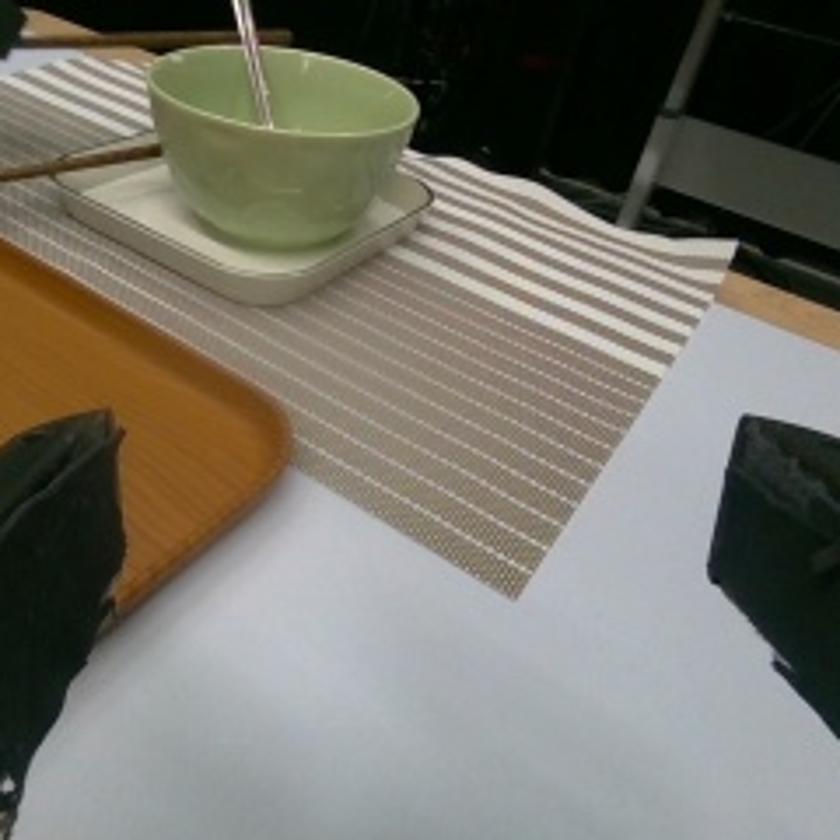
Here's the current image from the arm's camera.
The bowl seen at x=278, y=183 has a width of 99 mm.
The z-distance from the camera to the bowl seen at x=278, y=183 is 312 mm.
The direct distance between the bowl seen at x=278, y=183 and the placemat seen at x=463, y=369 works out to 107 mm.
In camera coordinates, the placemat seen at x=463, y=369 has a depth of 306 mm.
